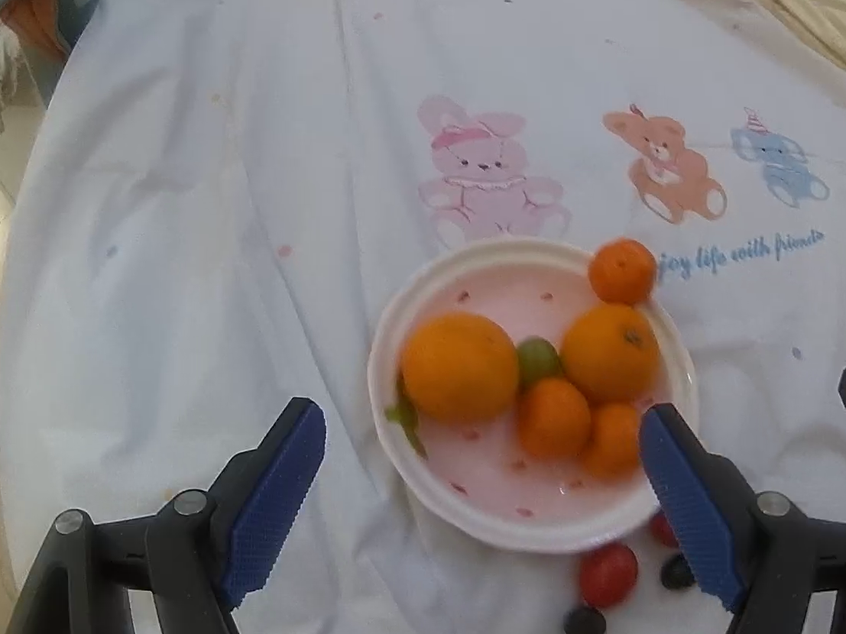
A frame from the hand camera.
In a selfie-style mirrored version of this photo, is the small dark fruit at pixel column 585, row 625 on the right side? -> No.
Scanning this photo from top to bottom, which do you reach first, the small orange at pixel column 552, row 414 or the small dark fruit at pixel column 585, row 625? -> The small orange.
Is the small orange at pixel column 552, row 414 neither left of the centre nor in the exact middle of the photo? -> Yes.
